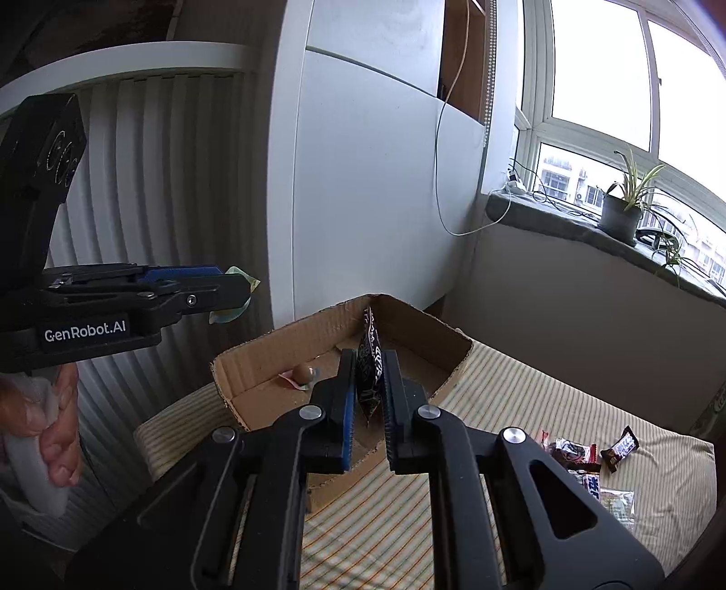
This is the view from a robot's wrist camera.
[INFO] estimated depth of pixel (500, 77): 23.2 inches
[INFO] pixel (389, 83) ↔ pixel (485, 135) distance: 17.8 inches
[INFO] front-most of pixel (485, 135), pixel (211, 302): pixel (211, 302)
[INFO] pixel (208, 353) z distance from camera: 17.1 inches
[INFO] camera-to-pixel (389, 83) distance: 13.3 inches
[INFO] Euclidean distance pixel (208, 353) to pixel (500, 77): 40.6 inches
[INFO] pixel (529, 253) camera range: 26.7 inches
